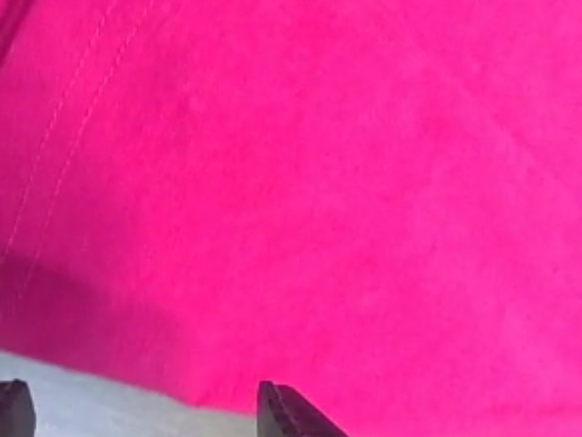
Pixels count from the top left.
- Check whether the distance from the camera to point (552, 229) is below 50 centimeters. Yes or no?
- Yes
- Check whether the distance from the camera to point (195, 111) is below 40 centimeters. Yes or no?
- Yes
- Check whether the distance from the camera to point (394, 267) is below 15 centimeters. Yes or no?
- No
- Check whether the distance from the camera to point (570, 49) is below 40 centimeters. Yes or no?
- Yes
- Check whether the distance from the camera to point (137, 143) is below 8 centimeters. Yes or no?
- No
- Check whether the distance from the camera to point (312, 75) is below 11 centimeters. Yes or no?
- No
